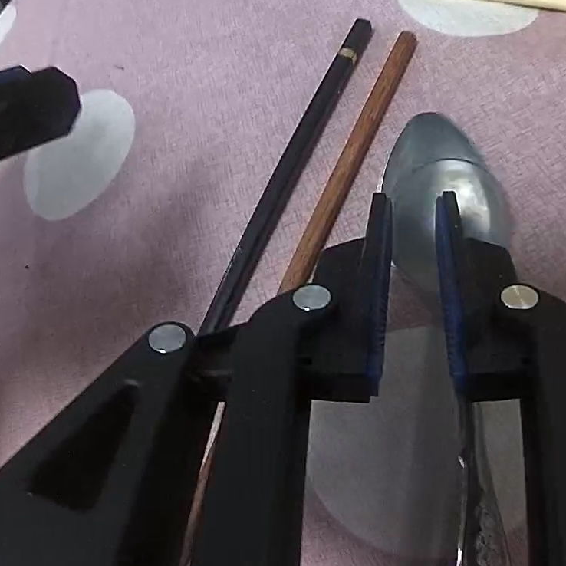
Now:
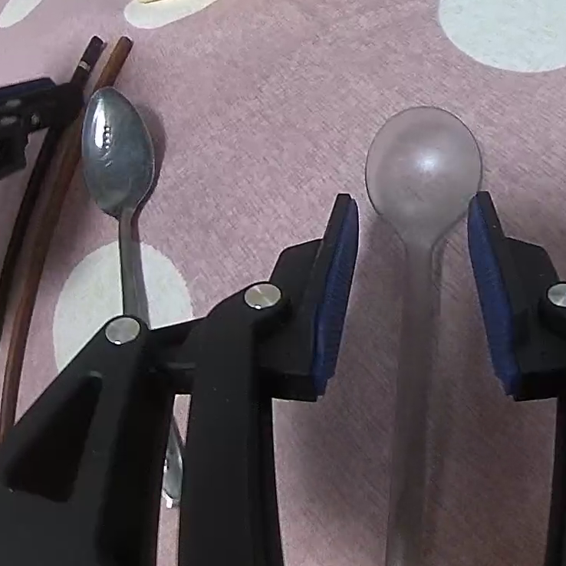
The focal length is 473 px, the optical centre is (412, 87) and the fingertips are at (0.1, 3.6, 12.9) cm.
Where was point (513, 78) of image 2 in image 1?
out of view
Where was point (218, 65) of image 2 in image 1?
[558, 115]
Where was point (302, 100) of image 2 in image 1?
out of view
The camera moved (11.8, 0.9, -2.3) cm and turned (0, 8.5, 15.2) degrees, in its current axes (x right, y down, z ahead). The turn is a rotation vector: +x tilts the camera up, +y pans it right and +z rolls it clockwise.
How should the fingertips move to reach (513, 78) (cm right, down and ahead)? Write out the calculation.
Match in image 1: out of view, so can't triangulate
Estimated depth ≈ 17.3 cm
Right of the camera = (x − centre x) × depth ÷ focal length = (513 − 412) × 17.3 ÷ 473 = 3.7 cm
Down from the camera = (y − centre y) × depth ÷ focal length = (78 − 87) × 17.3 ÷ 473 = -0.3 cm
From the fingertips = (right, down, depth) − fingertips = (3.7, -0.3, 17.3) − (0.1, 3.6, 12.9) = (3.6, -3.9, 4.4) cm
Would the fingertips close on that exact spot? no
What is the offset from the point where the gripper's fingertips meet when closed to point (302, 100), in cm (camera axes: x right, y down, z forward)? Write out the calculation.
Match in image 1: out of view, so can't triangulate
Estimated depth ≈ 18.0 cm
Right of the camera = (x − centre x) × depth ÷ focal length = (302 − 412) × 18.0 ÷ 473 = -4.2 cm
Down from the camera = (y − centre y) × depth ÷ focal length = (100 − 87) × 18.0 ÷ 473 = 0.5 cm
From the fingertips = (right, down, depth) − fingertips = (-4.2, 0.5, 18.0) − (0.1, 3.6, 12.9) = (-4.3, -3.1, 5.1) cm
Would the fingertips close on that exact spot? no
